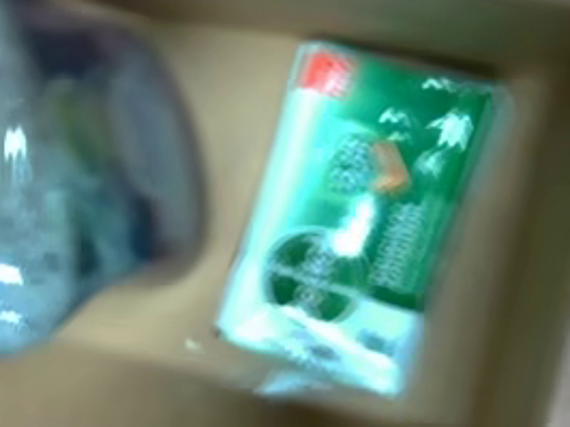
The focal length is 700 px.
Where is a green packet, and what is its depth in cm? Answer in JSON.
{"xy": [388, 121], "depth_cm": 18.4}
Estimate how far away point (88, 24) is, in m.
0.168
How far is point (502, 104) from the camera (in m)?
0.204
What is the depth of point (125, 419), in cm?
24.0
